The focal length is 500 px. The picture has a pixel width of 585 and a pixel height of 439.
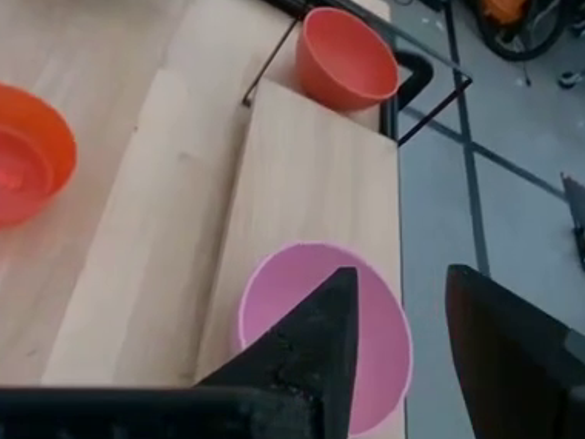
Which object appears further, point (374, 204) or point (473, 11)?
point (473, 11)

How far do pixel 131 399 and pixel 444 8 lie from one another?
3348 millimetres

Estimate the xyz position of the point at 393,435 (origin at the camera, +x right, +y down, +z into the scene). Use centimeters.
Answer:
(9.2, 19.4, 44.6)

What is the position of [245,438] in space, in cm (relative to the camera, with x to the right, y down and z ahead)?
(-0.3, 1.5, 3.6)

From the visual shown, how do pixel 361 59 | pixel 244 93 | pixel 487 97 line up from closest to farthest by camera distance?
pixel 244 93
pixel 361 59
pixel 487 97

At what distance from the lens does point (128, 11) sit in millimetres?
577

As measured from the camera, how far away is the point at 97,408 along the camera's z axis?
37mm

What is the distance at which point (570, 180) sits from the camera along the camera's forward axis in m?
2.692

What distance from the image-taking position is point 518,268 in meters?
2.107

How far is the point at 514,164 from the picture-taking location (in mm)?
2508

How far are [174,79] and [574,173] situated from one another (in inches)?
112.91

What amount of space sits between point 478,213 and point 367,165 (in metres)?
1.735

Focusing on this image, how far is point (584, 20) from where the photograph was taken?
3.532m

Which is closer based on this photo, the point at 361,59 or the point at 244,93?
the point at 244,93

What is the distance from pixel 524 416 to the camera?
66 mm

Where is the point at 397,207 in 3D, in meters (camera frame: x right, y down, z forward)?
(0.126, -0.015, 0.582)

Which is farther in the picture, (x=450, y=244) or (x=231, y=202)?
(x=450, y=244)

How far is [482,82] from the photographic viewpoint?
2.763 m

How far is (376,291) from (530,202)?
2304 millimetres

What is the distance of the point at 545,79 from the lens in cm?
324.0

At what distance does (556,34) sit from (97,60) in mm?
3448

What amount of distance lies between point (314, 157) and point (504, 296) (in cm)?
47.5

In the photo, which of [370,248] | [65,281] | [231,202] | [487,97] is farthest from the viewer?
[487,97]
